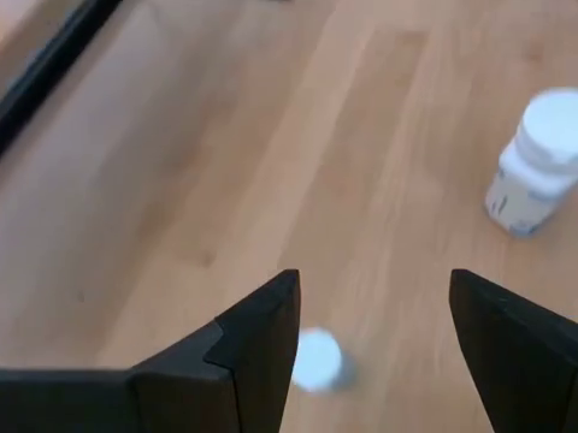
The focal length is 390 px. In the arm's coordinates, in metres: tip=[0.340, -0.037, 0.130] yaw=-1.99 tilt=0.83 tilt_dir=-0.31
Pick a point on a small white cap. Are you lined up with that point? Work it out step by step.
Small white cap: pixel (314, 359)
Going straight down, the gripper lands at: (384, 357)
Offset right in the image ≈ -0.031 m
Offset up in the image ≈ -0.008 m
Image right, in the arm's axes = (cos(yaw), sin(yaw)) = (cos(-1.99), sin(-1.99)) = (-0.407, -0.913)
Image up, in the arm's axes = (-sin(yaw), cos(yaw)) = (0.913, -0.407)
Move = offset right × image right + offset up × image up = -0.031 × (-0.407, -0.913) + (-0.008) × (0.913, -0.407) = (0.005, 0.032) m
Target = tip + move = (0.340, -0.037) + (0.005, 0.032) = (0.345, -0.005) m
Distance to move = √(0.005² + 0.032²) = 0.032 m
Lined up (within 0.02 m)? 0.032 ≥ 0.02, so no
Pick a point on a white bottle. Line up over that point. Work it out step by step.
White bottle: pixel (548, 156)
Going straight down, the gripper lands at: (384, 357)
Offset right in the image ≈ 0.083 m
Offset up in the image ≈ 0.076 m
Image right, in the arm's axes = (cos(yaw), sin(yaw)) = (cos(-1.99), sin(-1.99)) = (-0.407, -0.913)
Image up, in the arm's axes = (-sin(yaw), cos(yaw)) = (0.913, -0.407)
Move = offset right × image right + offset up × image up = 0.083 × (-0.407, -0.913) + 0.076 × (0.913, -0.407) = (0.036, -0.107) m
Target = tip + move = (0.340, -0.037) + (0.036, -0.107) = (0.376, -0.144) m
Distance to move = √(0.036² + (-0.107)²) = 0.113 m
Lined up before moving (within 0.02 m)? 0.113 ≥ 0.02, so no
